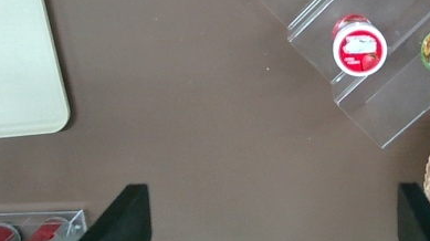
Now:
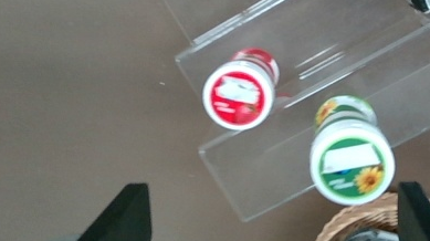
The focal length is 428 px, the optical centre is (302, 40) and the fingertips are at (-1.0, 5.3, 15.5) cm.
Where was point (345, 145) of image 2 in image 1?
out of view
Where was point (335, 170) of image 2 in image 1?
out of view
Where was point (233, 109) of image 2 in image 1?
[359, 61]
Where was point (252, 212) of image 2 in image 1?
[386, 139]
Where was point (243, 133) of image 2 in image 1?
[369, 77]
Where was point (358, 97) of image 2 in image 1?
out of view
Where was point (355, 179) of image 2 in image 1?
out of view
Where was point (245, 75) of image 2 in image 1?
[362, 32]
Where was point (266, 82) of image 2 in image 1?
[379, 33]
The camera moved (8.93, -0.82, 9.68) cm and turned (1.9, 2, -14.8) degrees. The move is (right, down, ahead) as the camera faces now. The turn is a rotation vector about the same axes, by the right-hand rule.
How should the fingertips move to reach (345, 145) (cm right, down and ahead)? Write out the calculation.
In image 1: out of view, so can't triangulate
Depth by eye ≈ 27.7 cm
Right of the camera = (x - centre x) * depth / focal length = (345 - 302) * 27.7 / 428 = 2.8 cm
Down from the camera = (y - centre y) * depth / focal length = (145 - 40) * 27.7 / 428 = 6.8 cm
From the fingertips = (right, down, depth) - fingertips = (2.8, 6.8, 27.7) - (-1.0, 5.3, 15.5) = (3.8, 1.5, 12.2) cm
Between the fingers? no
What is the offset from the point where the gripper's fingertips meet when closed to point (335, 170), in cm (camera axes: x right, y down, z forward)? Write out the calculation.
In image 1: out of view, so can't triangulate
Depth by eye ≈ 27.9 cm
Right of the camera = (x - centre x) * depth / focal length = (335 - 302) * 27.9 / 428 = 2.2 cm
Down from the camera = (y - centre y) * depth / focal length = (170 - 40) * 27.9 / 428 = 8.5 cm
From the fingertips = (right, down, depth) - fingertips = (2.2, 8.5, 27.9) - (-1.0, 5.3, 15.5) = (3.2, 3.2, 12.4) cm
Between the fingers? no
